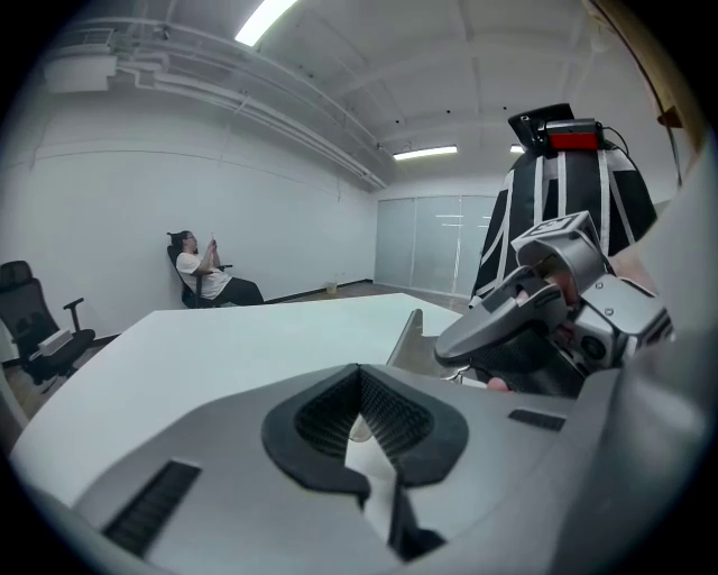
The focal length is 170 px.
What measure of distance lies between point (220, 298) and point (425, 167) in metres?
4.796

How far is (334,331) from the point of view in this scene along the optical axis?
1.194 ft

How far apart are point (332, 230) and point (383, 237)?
162.1cm

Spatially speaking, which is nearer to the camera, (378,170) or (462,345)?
(462,345)

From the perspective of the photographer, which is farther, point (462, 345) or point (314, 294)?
point (314, 294)

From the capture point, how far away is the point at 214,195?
159.3 centimetres

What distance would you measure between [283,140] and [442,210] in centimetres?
352.0

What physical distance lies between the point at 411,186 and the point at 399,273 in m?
2.255

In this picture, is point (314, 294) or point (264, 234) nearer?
point (264, 234)

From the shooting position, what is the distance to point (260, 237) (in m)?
2.253

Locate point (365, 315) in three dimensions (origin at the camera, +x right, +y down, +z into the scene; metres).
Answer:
(0.018, 0.081, 0.462)

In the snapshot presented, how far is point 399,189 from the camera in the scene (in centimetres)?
401.1

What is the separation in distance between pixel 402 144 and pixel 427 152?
121.6 cm

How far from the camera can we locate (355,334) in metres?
0.359

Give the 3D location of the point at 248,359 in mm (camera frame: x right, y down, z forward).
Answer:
(-182, 123, 238)

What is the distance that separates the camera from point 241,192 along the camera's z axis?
1.875 m

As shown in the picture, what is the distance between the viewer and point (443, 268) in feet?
12.059

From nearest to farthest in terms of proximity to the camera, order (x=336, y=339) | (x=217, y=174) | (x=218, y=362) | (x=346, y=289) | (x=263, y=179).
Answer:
(x=218, y=362), (x=336, y=339), (x=217, y=174), (x=263, y=179), (x=346, y=289)

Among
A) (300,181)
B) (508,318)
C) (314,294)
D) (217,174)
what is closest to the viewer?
(508,318)

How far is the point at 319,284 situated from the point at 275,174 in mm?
2143

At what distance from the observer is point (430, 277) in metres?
3.888

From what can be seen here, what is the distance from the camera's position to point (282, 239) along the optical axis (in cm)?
255.8

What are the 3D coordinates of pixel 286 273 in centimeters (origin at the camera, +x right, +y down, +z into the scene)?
(-121.8, -20.8, 273.4)
